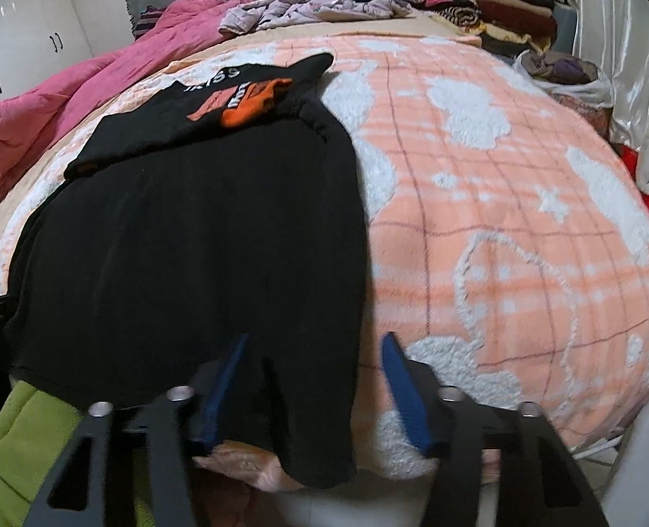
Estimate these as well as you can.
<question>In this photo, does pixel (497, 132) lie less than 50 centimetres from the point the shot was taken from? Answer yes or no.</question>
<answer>yes</answer>
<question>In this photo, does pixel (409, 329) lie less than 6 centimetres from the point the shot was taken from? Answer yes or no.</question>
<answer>no</answer>
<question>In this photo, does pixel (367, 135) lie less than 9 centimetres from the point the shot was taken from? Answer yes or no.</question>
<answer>no</answer>
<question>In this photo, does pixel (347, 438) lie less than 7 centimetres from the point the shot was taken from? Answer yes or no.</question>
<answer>no</answer>
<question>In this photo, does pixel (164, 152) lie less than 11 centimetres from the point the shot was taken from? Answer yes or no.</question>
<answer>no</answer>
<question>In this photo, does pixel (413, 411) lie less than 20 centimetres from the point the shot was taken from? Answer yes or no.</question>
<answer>yes</answer>
